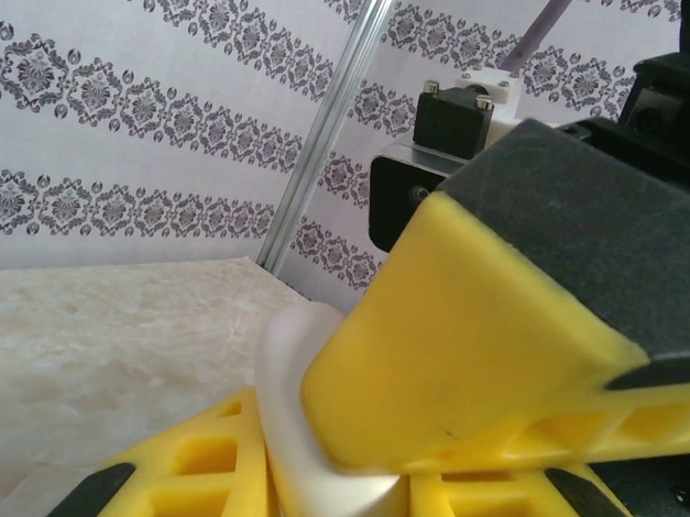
In this picture, how far from the camera is the spot at (371, 361)? Report lengths in mm. Digits only.

60

Depth comparison between the spot at (206, 479) and the spot at (83, 351): which is farther?

spot at (83, 351)

Camera-to-spot at (236, 222) range? Report lengths in mm. Digits only.

742

In terms of distance from the camera, does the spot at (359, 295) exceed the spot at (601, 186)?

yes

What depth does the camera see the spot at (142, 479) at? Report lengths in mm. Digits only.

59

